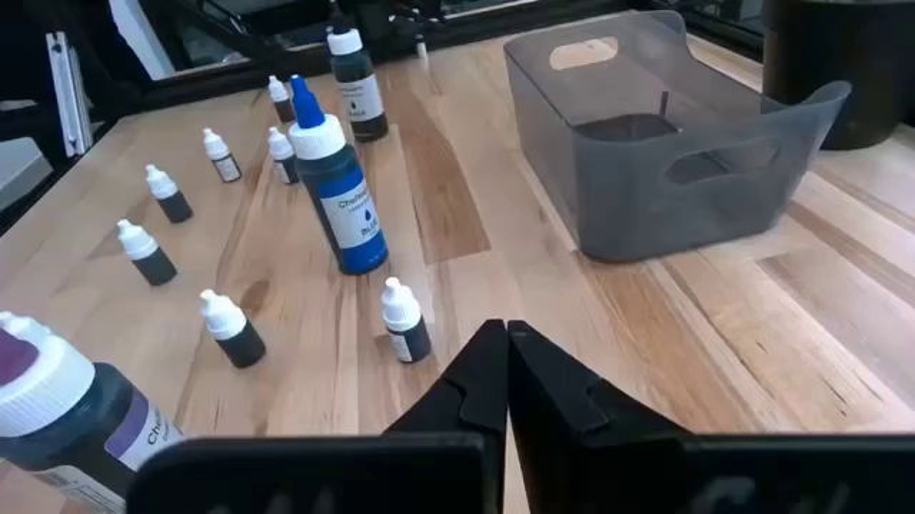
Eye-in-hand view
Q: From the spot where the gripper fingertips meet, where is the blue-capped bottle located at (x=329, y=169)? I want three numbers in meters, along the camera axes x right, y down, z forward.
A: [-0.083, -0.066, 0.138]
